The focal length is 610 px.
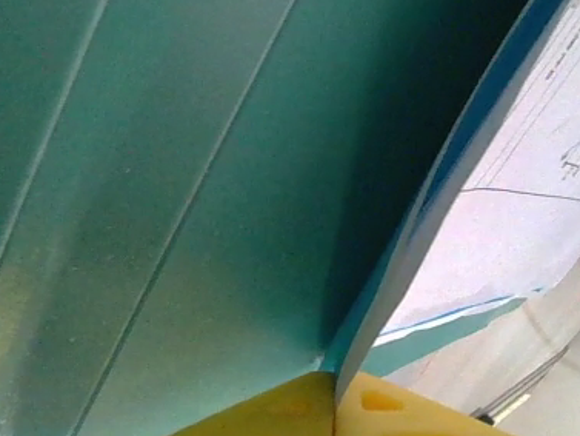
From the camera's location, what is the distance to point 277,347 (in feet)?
0.39

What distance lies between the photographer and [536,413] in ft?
2.29

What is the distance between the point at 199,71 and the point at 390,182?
0.05 m

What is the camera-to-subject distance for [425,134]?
100 millimetres

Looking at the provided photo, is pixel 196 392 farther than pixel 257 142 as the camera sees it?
Yes

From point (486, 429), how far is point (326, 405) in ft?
0.07

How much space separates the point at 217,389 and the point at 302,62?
6.7cm

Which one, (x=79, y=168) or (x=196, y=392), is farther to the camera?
(x=196, y=392)

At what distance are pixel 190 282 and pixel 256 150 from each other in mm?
22

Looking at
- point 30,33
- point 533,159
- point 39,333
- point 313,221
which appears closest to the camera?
point 30,33

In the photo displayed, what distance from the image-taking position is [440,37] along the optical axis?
0.273 feet

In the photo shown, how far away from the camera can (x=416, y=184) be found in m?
0.11

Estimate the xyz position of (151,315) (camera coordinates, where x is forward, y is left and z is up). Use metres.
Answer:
(0.083, 0.018, -0.013)

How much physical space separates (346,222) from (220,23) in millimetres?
52

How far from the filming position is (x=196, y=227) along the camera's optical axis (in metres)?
0.08

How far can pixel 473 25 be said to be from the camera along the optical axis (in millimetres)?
87

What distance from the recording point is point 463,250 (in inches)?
5.68

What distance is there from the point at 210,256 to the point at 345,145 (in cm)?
2.4

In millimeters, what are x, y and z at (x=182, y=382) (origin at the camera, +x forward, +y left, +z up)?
(102, 18, -27)

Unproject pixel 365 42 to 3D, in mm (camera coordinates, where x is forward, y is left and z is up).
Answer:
(73, -9, 22)

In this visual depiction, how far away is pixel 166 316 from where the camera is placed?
8.6 centimetres

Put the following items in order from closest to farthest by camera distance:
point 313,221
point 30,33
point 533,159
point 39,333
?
point 30,33 < point 39,333 < point 313,221 < point 533,159

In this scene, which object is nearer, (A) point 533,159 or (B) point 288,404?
(B) point 288,404
